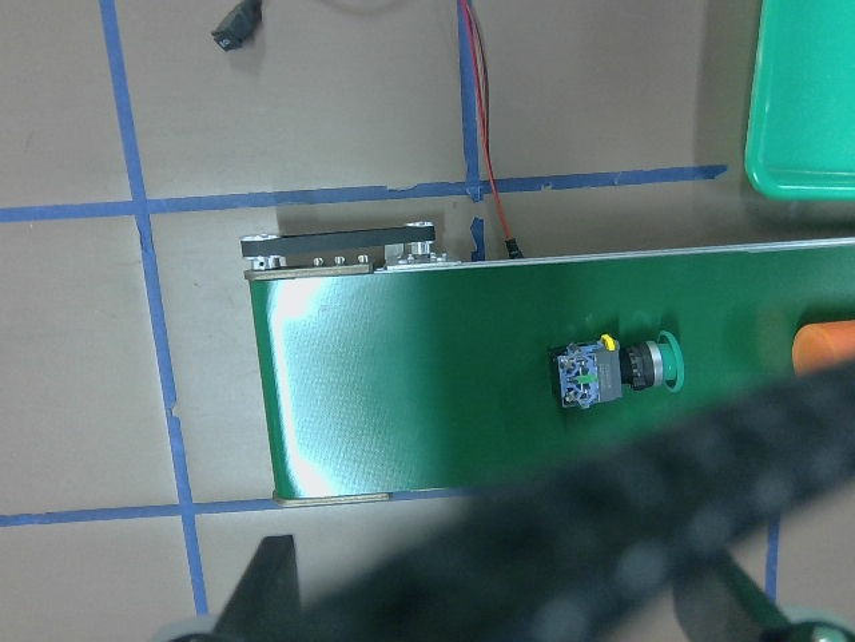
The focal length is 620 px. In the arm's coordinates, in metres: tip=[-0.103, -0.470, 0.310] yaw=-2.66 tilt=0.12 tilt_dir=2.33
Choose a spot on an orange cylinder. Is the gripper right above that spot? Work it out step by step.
Orange cylinder: at (823, 344)
Where the gripper would land: (438, 332)
Error right in the picture ~ 0.248 m
Error up in the picture ~ -0.011 m
Picture right, in the arm's axes = (cos(yaw), sin(yaw)) = (cos(-2.66), sin(-2.66)) = (-0.886, -0.463)
Picture up, in the arm's axes = (-sin(yaw), cos(yaw)) = (0.463, -0.886)
Move = error right * picture right + error up * picture up = 0.248 * (-0.886, -0.463) + (-0.011) * (0.463, -0.886) = (-0.225, -0.105) m
Goal = tip + move = (-0.103, -0.470) + (-0.225, -0.105) = (-0.328, -0.575) m
Distance to move = sqrt((-0.225)**2 + (-0.105)**2) = 0.248 m
Lined up (within 0.02 m)? 0.248 >= 0.02, so no
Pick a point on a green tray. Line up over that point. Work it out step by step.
Green tray: at (799, 150)
Where the gripper would land: (438, 332)
Error right in the picture ~ 0.268 m
Error up in the picture ~ 0.114 m
Picture right, in the arm's axes = (cos(yaw), sin(yaw)) = (cos(-2.66), sin(-2.66)) = (-0.886, -0.463)
Picture up, in the arm's axes = (-sin(yaw), cos(yaw)) = (0.463, -0.886)
Move = error right * picture right + error up * picture up = 0.268 * (-0.886, -0.463) + 0.114 * (0.463, -0.886) = (-0.185, -0.225) m
Goal = tip + move = (-0.103, -0.470) + (-0.185, -0.225) = (-0.288, -0.695) m
Distance to move = sqrt((-0.185)**2 + (-0.225)**2) = 0.291 m
Lined up before moving (within 0.02 m)? 0.291 >= 0.02, so no
